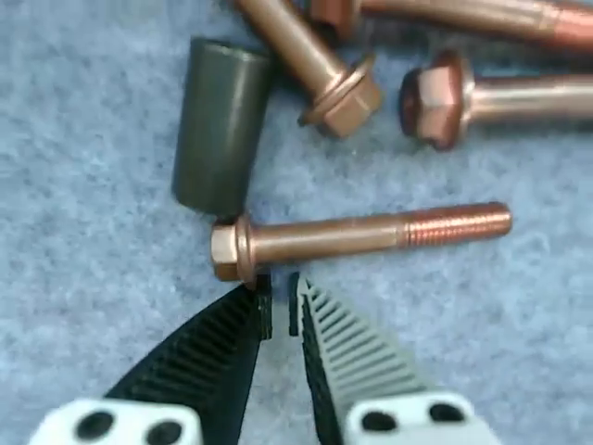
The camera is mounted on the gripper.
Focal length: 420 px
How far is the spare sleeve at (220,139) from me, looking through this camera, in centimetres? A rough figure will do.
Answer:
The depth is 10 cm.
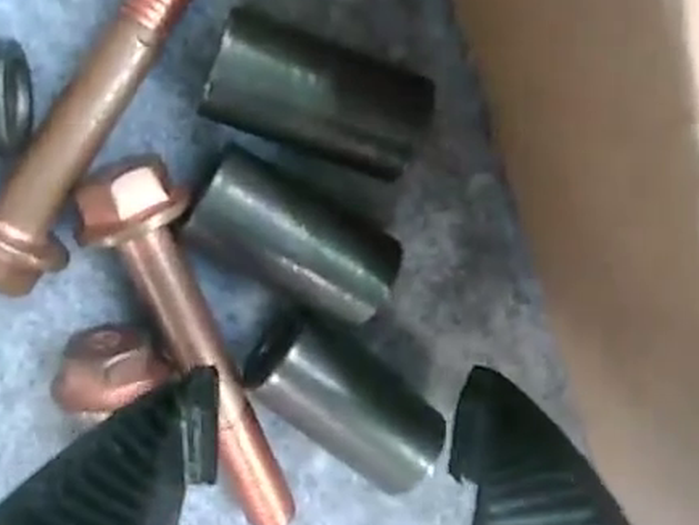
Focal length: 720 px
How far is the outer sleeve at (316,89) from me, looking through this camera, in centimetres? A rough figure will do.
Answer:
The depth is 11 cm.
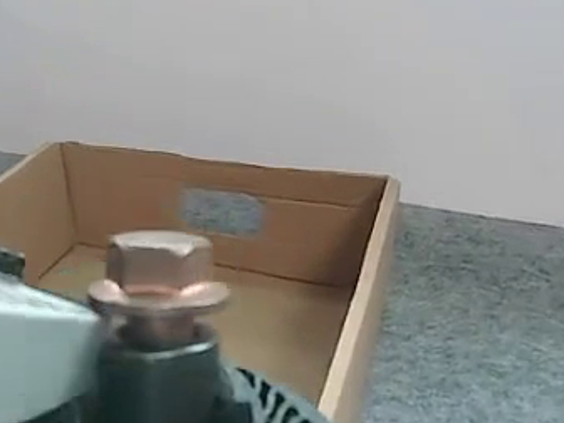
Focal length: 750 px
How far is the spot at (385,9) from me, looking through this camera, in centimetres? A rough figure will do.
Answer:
The depth is 46 cm.
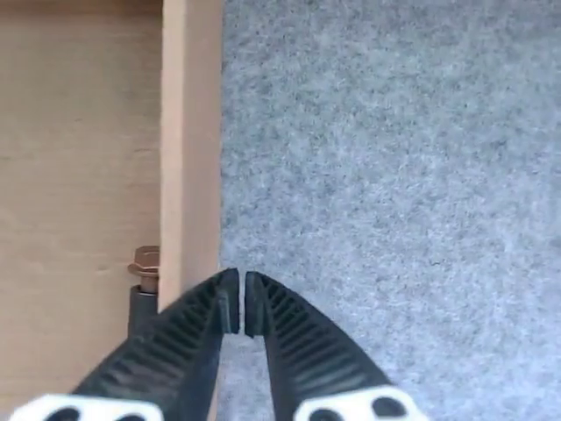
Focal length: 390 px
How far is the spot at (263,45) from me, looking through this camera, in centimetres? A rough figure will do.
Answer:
The depth is 17 cm.
